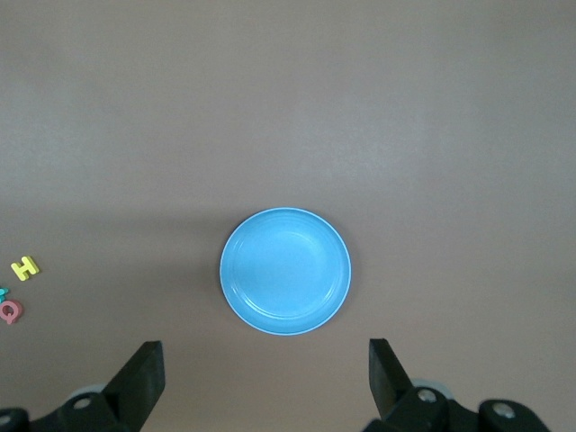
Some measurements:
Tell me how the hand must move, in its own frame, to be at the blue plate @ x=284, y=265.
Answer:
0.006m right, 0.058m down and 0.374m forward
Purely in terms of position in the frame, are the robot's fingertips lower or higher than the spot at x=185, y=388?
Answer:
higher
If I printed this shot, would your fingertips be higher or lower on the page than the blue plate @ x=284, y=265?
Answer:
lower
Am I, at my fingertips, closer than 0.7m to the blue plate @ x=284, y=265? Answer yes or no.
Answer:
yes
